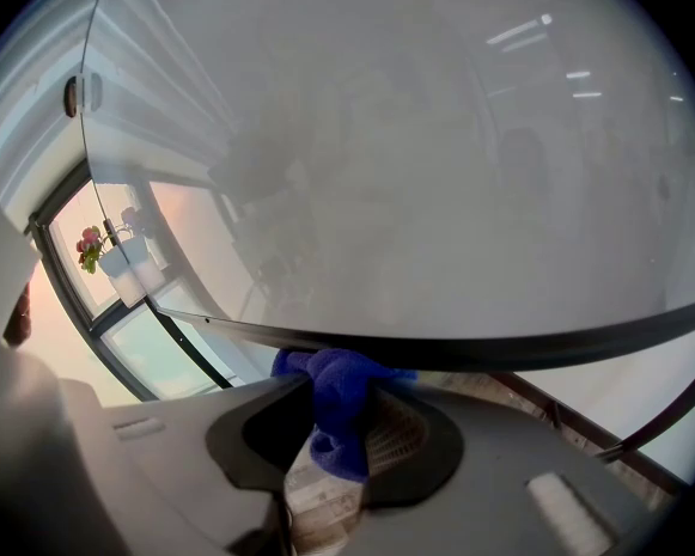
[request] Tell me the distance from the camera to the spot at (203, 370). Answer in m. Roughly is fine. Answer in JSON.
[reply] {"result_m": 0.52}
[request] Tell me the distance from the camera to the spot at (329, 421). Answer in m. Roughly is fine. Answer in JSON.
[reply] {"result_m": 0.09}
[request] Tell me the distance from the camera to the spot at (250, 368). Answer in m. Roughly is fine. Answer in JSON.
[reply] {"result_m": 0.80}
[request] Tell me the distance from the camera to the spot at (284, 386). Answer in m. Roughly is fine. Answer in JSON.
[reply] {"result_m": 0.08}
